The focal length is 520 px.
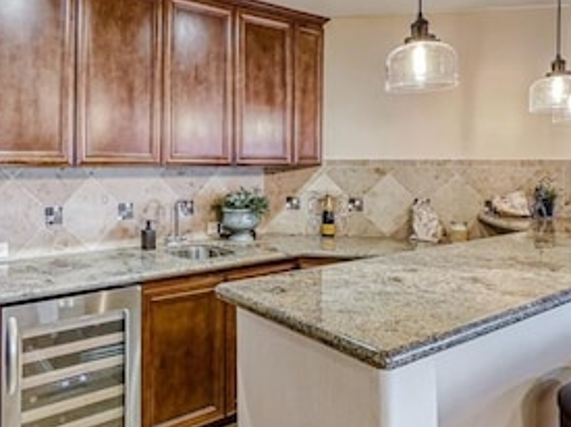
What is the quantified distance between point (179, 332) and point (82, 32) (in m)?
1.59

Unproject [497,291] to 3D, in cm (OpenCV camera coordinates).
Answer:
(58, 21, 163)

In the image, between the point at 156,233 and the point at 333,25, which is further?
the point at 333,25

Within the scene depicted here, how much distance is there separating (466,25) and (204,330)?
2.76 meters

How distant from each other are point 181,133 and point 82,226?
787mm

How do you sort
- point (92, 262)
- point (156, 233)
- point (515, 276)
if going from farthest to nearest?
point (156, 233)
point (92, 262)
point (515, 276)

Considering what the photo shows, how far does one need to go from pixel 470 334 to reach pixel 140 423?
1.77m

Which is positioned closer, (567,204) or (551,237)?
(551,237)

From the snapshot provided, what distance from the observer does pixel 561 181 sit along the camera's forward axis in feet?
12.5

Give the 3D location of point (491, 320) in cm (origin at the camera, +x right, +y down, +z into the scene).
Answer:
(47, 25, 137)

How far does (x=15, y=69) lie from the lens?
220cm

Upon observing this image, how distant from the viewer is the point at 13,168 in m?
2.51

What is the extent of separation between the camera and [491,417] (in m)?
1.77

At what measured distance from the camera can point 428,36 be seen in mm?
1854

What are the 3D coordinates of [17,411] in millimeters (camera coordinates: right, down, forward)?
(-1104, 801, 2044)

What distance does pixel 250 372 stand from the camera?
61.7 inches

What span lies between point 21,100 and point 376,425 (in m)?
2.01

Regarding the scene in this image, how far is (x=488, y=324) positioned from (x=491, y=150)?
2718mm

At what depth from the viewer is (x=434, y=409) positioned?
1.35m

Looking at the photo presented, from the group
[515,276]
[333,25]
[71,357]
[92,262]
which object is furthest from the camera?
[333,25]

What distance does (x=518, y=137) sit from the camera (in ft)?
12.5

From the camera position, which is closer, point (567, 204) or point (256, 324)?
point (256, 324)

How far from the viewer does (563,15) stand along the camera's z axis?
12.2 feet
